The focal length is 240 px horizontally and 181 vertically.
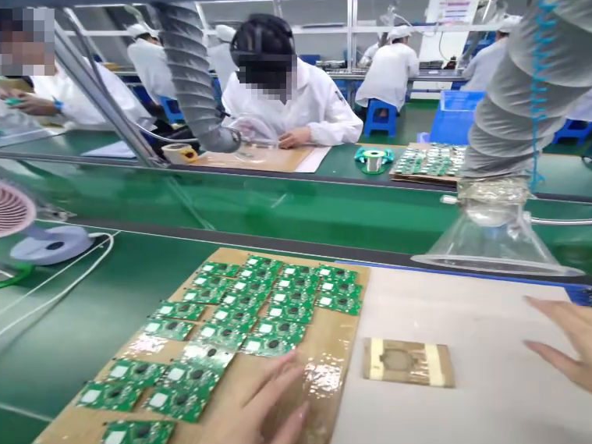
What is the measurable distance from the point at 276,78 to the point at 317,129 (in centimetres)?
24.1

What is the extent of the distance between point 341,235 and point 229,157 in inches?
21.17

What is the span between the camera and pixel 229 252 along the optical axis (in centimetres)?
50.0

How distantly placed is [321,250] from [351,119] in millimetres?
855

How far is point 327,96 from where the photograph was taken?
0.942m

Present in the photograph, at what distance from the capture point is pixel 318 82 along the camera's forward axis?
937mm

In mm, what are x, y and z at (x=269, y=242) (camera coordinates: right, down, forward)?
(-48, 54, 495)

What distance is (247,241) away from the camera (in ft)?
1.655

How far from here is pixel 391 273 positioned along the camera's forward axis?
16.12 inches

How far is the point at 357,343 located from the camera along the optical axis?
31.3 cm

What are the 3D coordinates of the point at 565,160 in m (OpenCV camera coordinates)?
(0.956, -0.296, 0.719)

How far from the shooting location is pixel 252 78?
0.886 meters

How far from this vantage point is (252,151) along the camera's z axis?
3.140ft

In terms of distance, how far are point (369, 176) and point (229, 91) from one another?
2.458 ft

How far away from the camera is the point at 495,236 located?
0.292 meters

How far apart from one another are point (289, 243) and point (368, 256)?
15.7 centimetres

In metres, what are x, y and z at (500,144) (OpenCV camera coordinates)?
(0.212, -0.108, 0.224)
